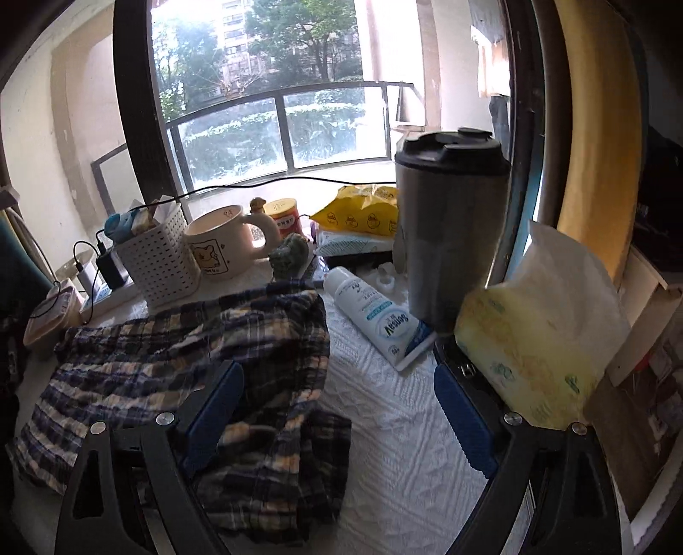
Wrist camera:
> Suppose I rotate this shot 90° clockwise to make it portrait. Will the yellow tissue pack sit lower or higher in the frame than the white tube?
Lower
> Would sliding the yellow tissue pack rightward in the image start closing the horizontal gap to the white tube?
No
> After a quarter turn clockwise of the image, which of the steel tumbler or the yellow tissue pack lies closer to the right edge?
The steel tumbler
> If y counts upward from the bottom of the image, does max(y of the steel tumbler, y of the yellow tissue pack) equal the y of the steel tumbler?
Yes
